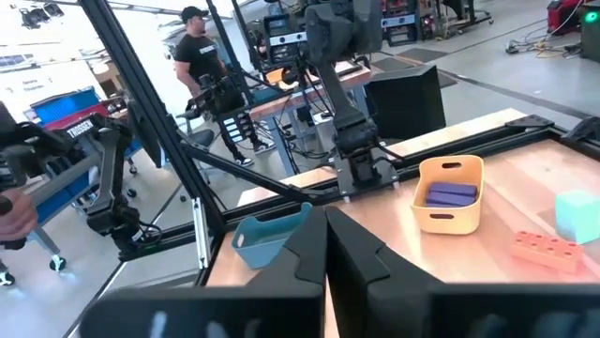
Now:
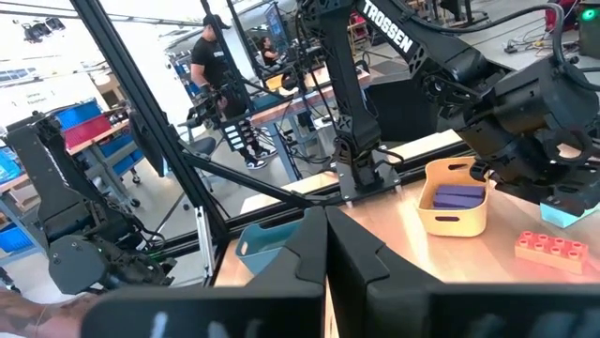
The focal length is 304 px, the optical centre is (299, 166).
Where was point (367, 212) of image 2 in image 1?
[364, 208]
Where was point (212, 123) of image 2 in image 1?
[211, 115]
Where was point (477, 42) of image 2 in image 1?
[479, 42]
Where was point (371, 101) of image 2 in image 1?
[371, 98]
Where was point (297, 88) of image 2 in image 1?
[297, 82]
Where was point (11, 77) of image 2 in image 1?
[8, 63]
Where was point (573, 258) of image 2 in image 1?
[568, 258]
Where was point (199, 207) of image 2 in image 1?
[196, 199]
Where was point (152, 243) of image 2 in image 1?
[148, 234]
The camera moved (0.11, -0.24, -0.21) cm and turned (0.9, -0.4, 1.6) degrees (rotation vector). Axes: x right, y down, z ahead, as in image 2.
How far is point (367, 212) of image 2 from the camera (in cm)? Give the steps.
Same point in image 1: (364, 208)
Lens distortion: small
With the camera's turn undone = (364, 208) rotated by (-0.9, 0.4, -1.6) degrees = (368, 211)
Parallax in x = 368 - 367 = 1 px, too small to triangulate
Depth by eye ≈ 60.0 cm
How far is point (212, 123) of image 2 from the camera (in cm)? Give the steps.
Same point in image 1: (211, 115)
Lens distortion: small
With the camera's turn undone = (211, 115) rotated by (-0.9, 0.4, -1.6) degrees = (212, 122)
Parallax in y = 122 - 123 = -1 px, too small to triangulate
Depth by eye ≈ 202.8 cm
